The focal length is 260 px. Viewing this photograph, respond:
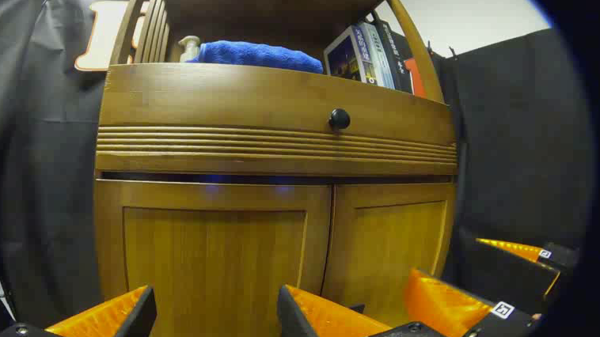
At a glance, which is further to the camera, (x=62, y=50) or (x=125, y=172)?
(x=62, y=50)

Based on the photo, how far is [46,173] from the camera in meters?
0.404

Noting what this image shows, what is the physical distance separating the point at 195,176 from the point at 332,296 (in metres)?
0.264

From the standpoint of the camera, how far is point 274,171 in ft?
0.922

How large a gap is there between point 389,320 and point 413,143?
342 mm

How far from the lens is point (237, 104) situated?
275 mm

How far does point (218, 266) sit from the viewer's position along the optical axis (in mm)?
258

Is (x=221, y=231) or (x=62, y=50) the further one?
(x=62, y=50)

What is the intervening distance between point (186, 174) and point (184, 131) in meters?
0.053

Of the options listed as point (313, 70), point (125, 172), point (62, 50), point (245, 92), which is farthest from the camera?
point (62, 50)

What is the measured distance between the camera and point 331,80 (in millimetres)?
334

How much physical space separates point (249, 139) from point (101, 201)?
18.2cm

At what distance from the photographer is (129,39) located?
0.853 feet

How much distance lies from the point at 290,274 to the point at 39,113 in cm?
73.3

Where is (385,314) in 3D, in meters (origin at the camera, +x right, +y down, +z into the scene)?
(0.175, 0.276, 0.360)

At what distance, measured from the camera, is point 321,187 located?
0.309 metres

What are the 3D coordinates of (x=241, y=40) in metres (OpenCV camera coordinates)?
(-0.156, -0.464, 0.700)

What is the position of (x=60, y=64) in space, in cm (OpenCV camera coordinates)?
(-65.4, -37.0, 42.5)

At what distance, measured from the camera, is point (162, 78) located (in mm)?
243

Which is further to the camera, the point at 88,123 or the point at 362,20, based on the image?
the point at 362,20

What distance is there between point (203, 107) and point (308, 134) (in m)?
0.129

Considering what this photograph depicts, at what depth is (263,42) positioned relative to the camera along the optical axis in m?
0.718

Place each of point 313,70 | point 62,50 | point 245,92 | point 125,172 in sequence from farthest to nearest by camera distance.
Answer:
point 62,50 > point 313,70 > point 245,92 > point 125,172
